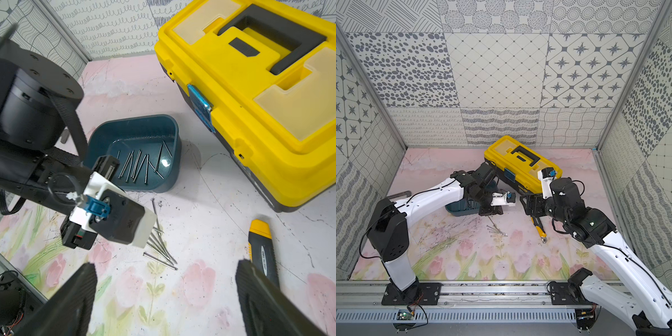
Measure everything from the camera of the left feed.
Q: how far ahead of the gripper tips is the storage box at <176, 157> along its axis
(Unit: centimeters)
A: 28.6
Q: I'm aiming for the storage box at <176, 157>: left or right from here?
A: right
